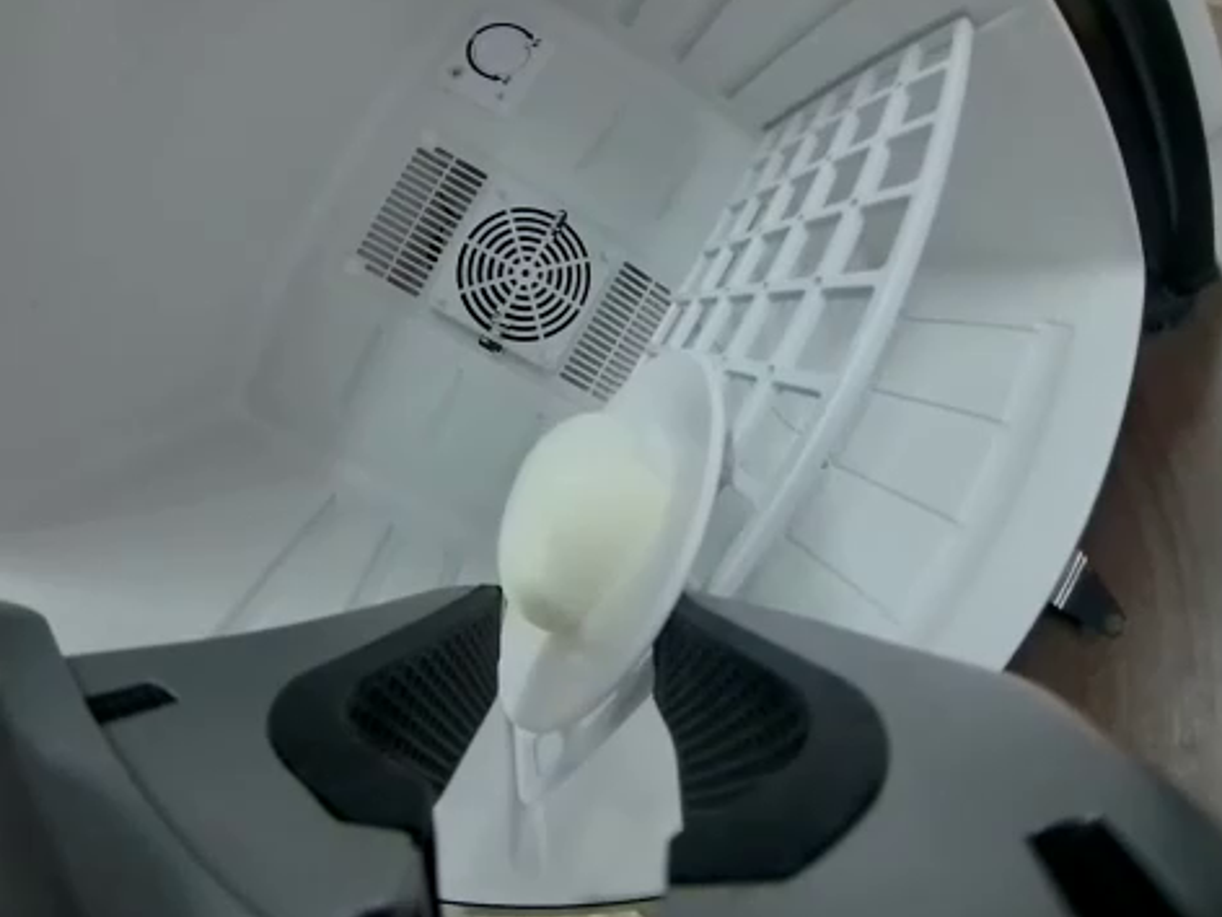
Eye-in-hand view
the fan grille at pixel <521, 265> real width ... 8.2 centimeters
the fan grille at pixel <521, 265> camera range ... 22.9 centimeters
